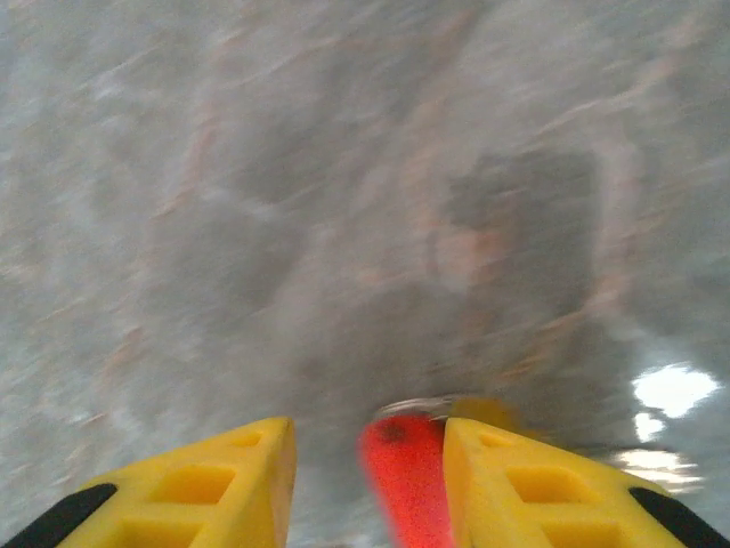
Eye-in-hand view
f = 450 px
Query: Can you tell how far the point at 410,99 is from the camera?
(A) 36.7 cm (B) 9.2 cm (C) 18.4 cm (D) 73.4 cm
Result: (B)
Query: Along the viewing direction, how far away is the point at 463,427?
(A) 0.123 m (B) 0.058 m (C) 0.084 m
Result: (C)
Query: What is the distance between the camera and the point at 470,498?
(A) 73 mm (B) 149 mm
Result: (A)
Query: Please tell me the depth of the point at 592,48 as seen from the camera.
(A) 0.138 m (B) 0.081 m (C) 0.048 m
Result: (B)
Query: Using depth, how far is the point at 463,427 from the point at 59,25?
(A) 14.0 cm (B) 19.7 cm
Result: (A)
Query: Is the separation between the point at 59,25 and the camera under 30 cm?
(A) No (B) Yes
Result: (B)
